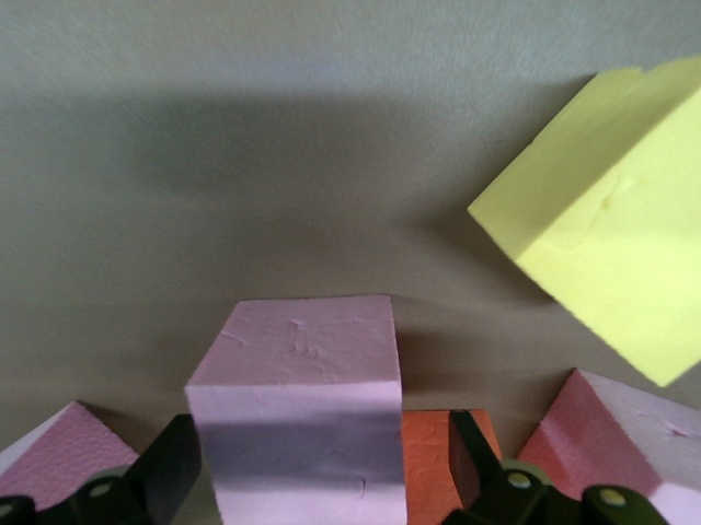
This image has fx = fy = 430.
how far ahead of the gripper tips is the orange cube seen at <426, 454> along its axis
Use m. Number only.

0.005

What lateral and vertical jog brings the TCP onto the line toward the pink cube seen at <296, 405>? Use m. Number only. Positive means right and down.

(-0.006, -0.023)

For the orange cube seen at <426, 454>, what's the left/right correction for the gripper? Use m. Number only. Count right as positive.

0.041

